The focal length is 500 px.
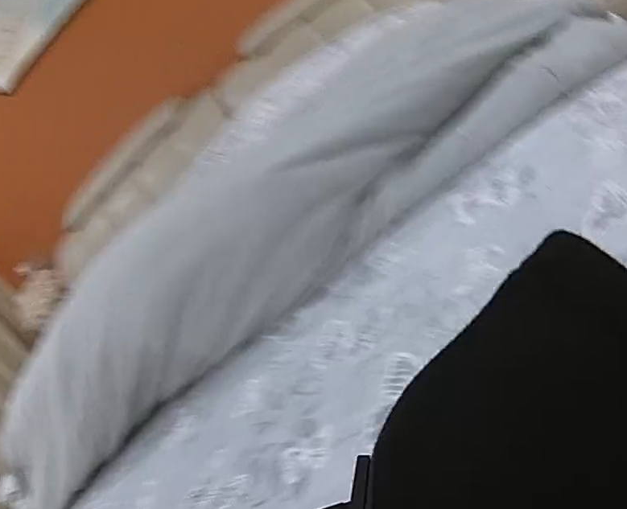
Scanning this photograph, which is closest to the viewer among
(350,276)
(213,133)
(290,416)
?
(290,416)

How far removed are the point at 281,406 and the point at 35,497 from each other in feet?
2.287

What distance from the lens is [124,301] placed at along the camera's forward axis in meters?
0.775

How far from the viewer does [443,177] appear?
775 millimetres

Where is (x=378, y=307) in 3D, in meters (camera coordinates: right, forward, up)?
(0.084, 0.634, -0.068)

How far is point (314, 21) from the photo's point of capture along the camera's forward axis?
4.862 feet

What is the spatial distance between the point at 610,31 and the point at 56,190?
2036 millimetres

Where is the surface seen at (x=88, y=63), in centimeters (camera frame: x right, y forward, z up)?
(-90.5, 172.5, 78.4)

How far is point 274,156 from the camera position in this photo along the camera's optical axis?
78.2 cm

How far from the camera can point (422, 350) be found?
19.78 inches

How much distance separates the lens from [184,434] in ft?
2.443

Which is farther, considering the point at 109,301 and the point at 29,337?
the point at 29,337

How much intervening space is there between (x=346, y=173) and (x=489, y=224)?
25.7 centimetres

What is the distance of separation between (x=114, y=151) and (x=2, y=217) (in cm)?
74.2

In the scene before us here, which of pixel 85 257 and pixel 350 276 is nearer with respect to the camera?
pixel 350 276

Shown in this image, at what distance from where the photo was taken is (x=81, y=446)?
82.8 cm

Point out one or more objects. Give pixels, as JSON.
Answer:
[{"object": "pants", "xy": [576, 461]}]

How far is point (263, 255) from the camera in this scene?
2.499 ft
